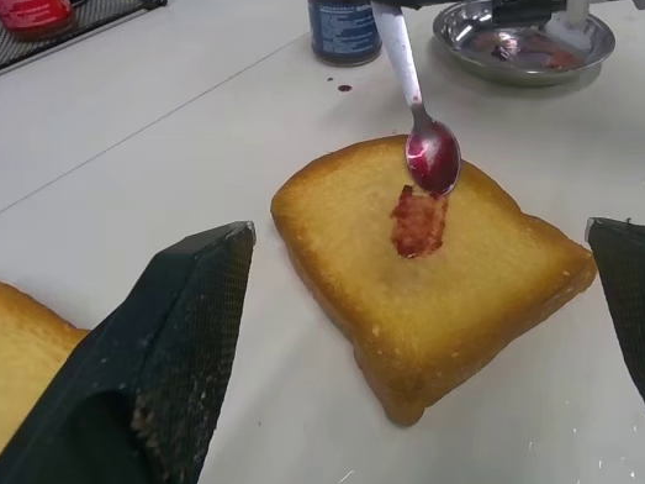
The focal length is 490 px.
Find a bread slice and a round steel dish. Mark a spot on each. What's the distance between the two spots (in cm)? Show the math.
Bread slice: at (485, 271), depth ≈ 21.3 cm
Round steel dish: at (548, 54), depth ≈ 39.3 cm
Gap in the image plane ≈ 17.2 cm
Depth gap = 39.3 - 21.3 = 18.0 cm
Total distance = √(gap in the image plane² + depth gap²) = √(17.2² + 18.0²) = 24.9 cm
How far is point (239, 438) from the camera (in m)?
0.178
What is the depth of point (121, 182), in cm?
28.2
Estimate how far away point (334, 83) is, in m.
0.368
